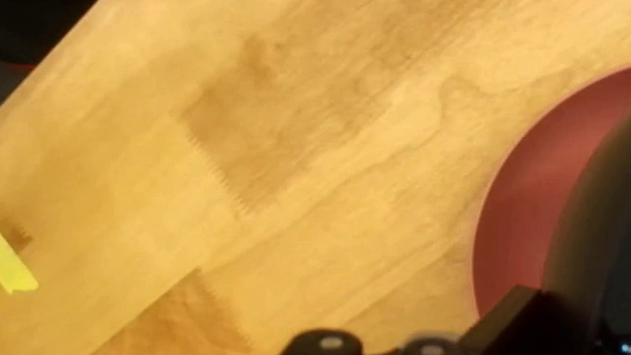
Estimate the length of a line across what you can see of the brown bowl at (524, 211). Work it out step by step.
Physical size ≈ 11.0 cm
Opposite edges: (474, 299), (615, 72)
Apparent size = √((615 − 474)² + (299 − 72)²) = 267 px
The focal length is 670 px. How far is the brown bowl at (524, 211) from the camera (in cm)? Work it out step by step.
Distance = focal length × physical size / apparent size = 670 × 11.0 / 267 = 27.6 cm
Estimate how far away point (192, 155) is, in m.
0.382
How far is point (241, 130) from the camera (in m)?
0.372
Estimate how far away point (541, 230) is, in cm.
30.0
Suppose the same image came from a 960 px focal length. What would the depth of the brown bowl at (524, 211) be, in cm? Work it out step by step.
Distance = focal length × physical size / apparent size = 960 × 11.0 / 267 = 39.6 cm
